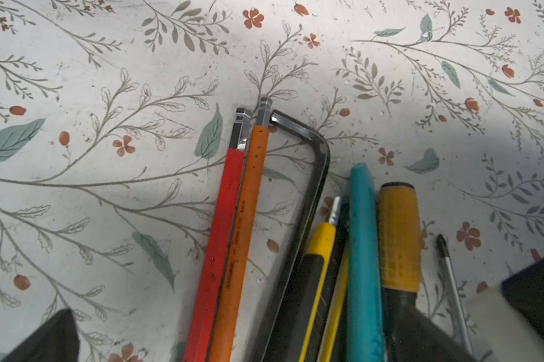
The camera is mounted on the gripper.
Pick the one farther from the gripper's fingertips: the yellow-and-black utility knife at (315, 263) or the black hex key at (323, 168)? black hex key
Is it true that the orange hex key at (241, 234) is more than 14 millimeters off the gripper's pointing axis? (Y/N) Y
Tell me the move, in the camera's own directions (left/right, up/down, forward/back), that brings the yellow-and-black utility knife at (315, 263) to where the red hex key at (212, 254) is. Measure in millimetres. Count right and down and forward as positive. [-55, -5, 1]
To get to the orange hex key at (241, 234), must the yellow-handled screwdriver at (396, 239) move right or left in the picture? left
